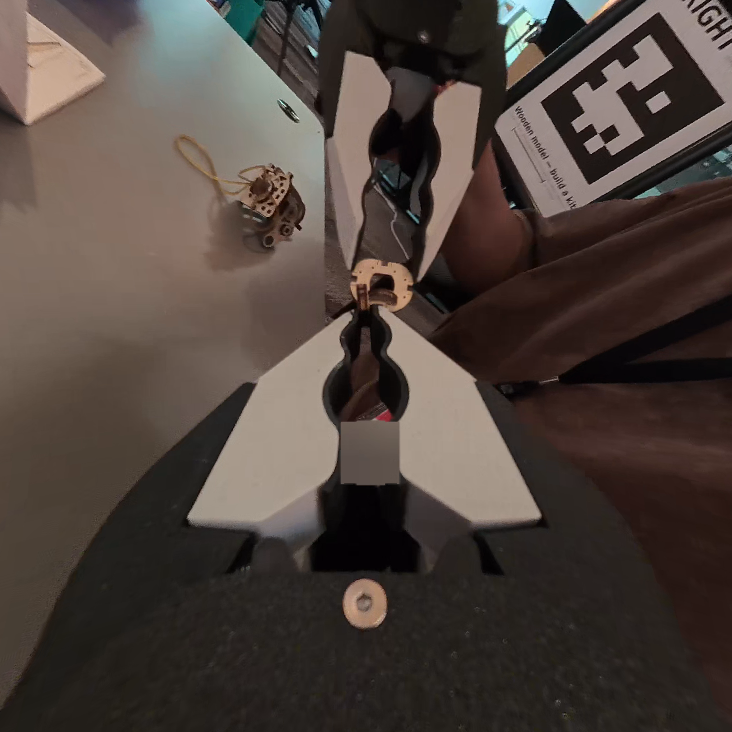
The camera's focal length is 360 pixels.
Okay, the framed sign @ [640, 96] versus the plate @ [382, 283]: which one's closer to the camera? The plate
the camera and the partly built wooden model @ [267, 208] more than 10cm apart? Yes
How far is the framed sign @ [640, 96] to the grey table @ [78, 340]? 65.7cm
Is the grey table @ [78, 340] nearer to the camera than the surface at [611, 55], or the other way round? The grey table @ [78, 340]
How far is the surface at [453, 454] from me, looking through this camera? 7.7cm
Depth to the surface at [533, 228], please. 40.0cm
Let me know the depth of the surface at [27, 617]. 12.1cm
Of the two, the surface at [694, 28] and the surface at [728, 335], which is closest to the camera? The surface at [728, 335]
